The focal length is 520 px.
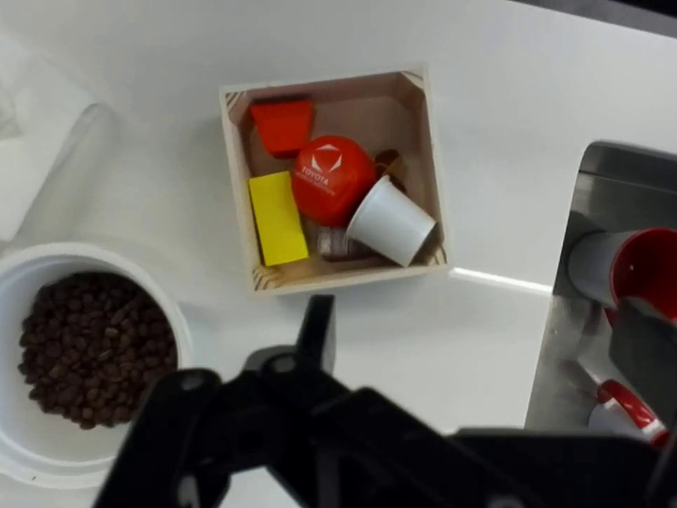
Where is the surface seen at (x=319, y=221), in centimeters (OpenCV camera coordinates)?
(-1.2, -2.2, 34.6)

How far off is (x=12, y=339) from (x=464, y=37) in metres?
0.387

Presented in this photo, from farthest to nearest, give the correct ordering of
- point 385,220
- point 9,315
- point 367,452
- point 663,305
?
point 663,305, point 9,315, point 385,220, point 367,452

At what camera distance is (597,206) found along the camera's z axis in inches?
21.17

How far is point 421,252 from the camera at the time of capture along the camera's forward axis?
349mm

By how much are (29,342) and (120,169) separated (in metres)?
0.137

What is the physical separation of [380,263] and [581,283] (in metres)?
0.279

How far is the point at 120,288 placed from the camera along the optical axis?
367mm

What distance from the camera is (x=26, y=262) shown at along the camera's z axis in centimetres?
33.7

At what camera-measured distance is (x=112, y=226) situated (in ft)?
1.276

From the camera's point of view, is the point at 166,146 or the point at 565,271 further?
the point at 565,271

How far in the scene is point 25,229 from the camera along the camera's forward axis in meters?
0.390

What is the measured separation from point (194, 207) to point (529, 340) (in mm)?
270

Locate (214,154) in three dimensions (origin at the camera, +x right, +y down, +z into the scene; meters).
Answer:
(-0.090, -0.072, 0.385)

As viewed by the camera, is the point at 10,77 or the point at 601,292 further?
the point at 601,292

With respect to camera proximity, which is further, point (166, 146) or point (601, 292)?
point (601, 292)

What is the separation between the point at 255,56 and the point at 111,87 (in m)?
0.105

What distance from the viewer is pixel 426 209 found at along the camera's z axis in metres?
0.365

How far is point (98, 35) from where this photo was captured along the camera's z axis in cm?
38.2

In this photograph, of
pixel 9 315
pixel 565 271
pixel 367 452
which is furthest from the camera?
pixel 565 271

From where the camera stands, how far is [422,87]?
323 millimetres

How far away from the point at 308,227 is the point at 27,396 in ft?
0.746

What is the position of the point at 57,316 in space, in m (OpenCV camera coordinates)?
(-0.194, 0.043, 0.373)
